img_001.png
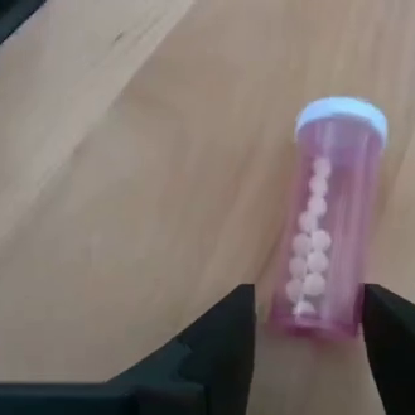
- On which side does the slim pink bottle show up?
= right
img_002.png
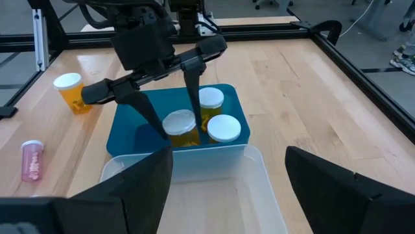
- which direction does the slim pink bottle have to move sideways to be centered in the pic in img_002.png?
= right
